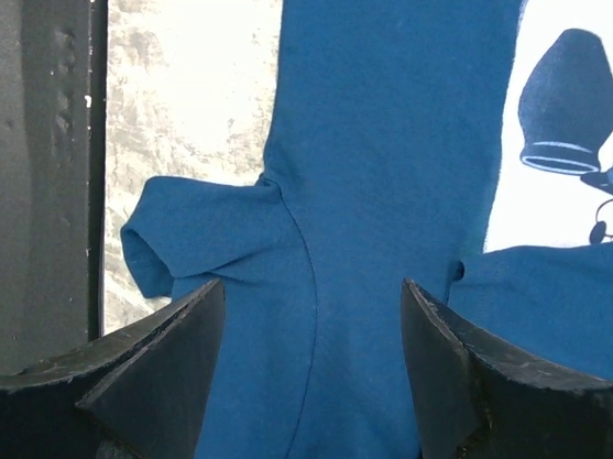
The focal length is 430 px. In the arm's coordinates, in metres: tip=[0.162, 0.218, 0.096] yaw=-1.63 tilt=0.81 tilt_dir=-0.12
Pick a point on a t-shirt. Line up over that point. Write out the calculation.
T-shirt: at (467, 145)
Where the gripper would land: (307, 265)
Offset right in the picture ≈ 0.086 m
Offset up in the picture ≈ 0.061 m
Picture right, in the arm's axes = (cos(yaw), sin(yaw)) = (cos(-1.63), sin(-1.63)) = (-0.059, -0.998)
Picture up, in the arm's axes = (-sin(yaw), cos(yaw)) = (0.998, -0.059)
Move = offset right × picture right + offset up × picture up = 0.086 × (-0.059, -0.998) + 0.061 × (0.998, -0.059) = (0.056, -0.089) m
New position = tip + move = (0.162, 0.218) + (0.056, -0.089) = (0.218, 0.129) m
Distance to move = √(0.056² + (-0.089)²) = 0.105 m
Lined up to begin with (within 0.02 m)? 0.105 ≥ 0.02, so no
